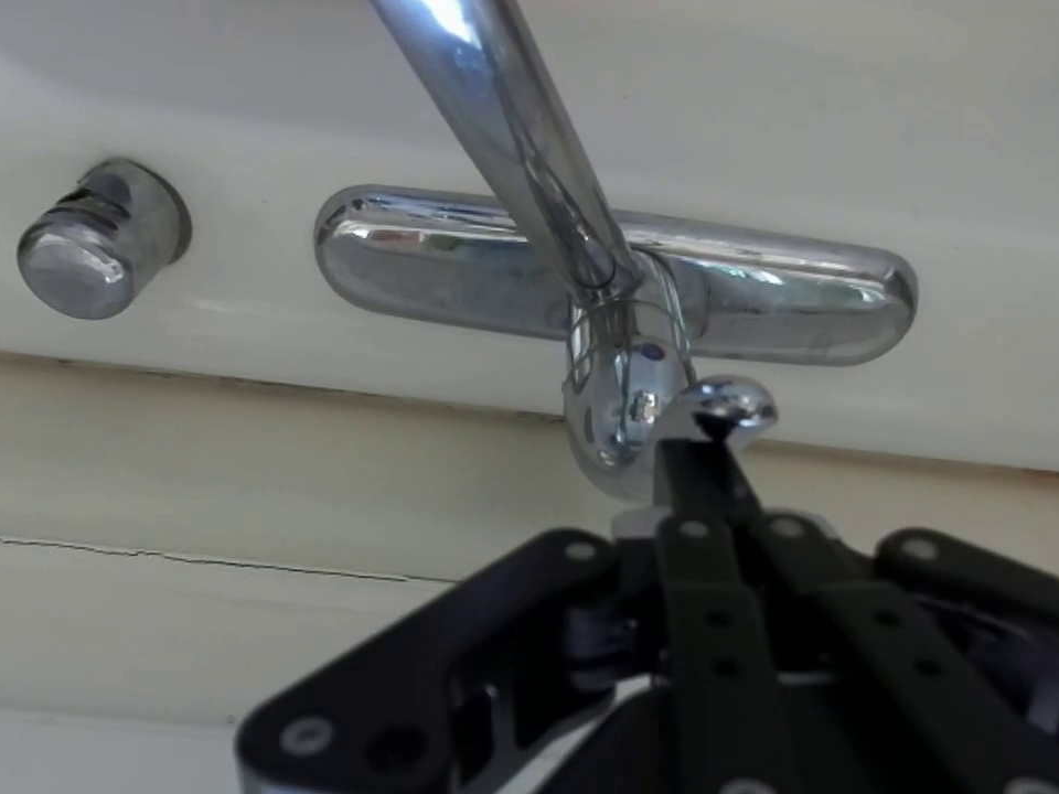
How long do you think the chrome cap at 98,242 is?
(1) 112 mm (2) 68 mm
(2) 68 mm
